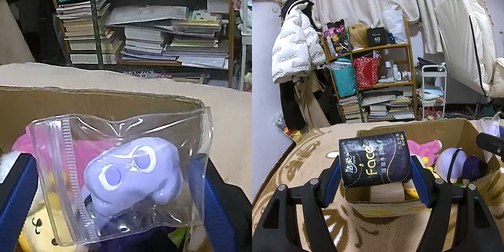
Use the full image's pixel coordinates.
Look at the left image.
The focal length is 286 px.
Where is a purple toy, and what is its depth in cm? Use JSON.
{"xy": [128, 176], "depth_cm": 11.2}
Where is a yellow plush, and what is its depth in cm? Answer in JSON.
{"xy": [45, 238], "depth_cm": 19.9}
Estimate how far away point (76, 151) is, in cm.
12.3
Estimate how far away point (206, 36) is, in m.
0.967
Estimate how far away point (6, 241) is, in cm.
7.5
